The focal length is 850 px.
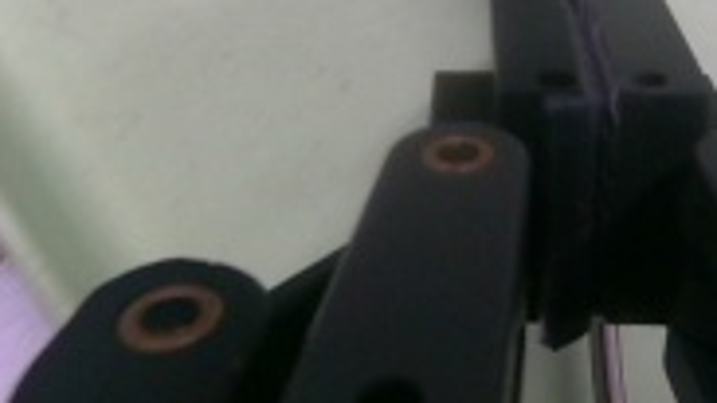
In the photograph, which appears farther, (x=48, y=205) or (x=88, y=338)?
(x=48, y=205)

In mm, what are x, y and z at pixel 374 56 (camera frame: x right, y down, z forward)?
(2, -20, 118)

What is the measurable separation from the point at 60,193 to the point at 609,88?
0.240 feet

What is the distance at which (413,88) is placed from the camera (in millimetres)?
118

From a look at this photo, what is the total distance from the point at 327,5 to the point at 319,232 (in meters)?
0.03

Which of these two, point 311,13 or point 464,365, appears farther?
point 311,13

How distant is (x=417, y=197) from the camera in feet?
0.24

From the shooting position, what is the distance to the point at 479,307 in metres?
0.06

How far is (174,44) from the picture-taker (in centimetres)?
11.8

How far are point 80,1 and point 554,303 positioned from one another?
0.245 feet

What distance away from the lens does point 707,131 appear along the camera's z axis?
78 millimetres

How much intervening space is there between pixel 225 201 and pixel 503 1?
4.8cm

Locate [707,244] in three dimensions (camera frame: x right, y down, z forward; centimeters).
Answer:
(3.1, 0.4, 7.3)

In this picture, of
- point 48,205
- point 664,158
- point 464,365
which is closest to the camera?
point 464,365

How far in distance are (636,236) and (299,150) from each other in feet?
0.17

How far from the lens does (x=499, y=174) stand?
74 millimetres

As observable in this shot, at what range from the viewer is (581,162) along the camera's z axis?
3.13 inches

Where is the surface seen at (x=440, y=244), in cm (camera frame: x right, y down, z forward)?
(0.7, 0.3, 6.7)

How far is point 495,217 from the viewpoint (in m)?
0.07

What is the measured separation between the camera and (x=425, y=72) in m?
0.12

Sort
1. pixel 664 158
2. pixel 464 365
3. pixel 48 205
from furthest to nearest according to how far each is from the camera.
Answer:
1. pixel 48 205
2. pixel 664 158
3. pixel 464 365
